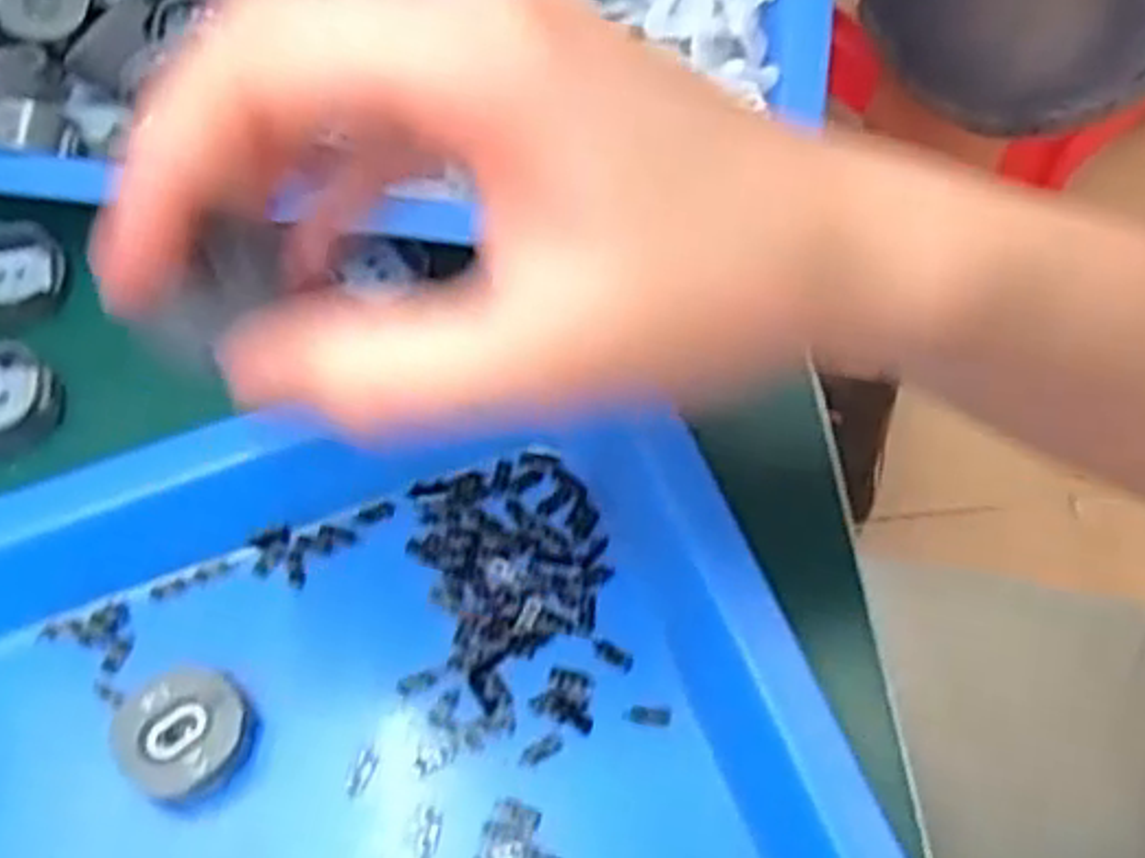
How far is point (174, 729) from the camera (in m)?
0.276
